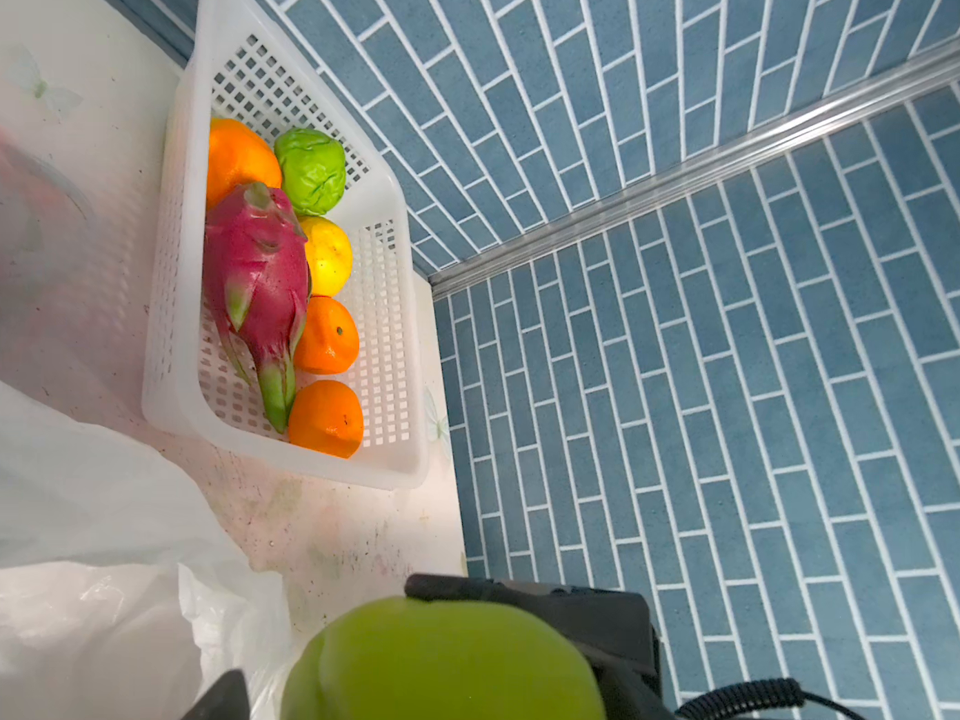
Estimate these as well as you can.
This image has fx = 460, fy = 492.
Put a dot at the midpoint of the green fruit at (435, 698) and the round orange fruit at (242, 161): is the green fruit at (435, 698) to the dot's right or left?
Right.
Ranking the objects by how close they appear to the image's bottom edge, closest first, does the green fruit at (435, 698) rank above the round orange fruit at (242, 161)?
Yes.
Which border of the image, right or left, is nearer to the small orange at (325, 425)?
Left.
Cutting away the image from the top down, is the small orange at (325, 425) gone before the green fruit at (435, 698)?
Yes.
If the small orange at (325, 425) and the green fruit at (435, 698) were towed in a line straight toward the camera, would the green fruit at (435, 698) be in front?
Yes.
